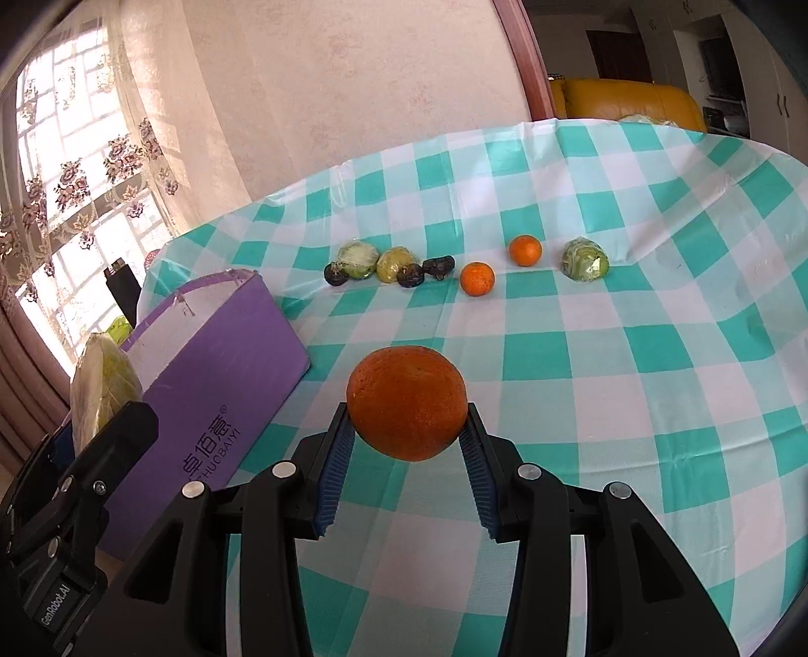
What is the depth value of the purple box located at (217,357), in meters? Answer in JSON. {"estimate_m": 0.219}
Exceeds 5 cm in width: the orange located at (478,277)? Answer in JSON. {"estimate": false}
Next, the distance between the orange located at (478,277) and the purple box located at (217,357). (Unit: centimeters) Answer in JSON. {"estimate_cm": 26.2}
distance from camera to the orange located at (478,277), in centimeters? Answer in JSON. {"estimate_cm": 31.9}
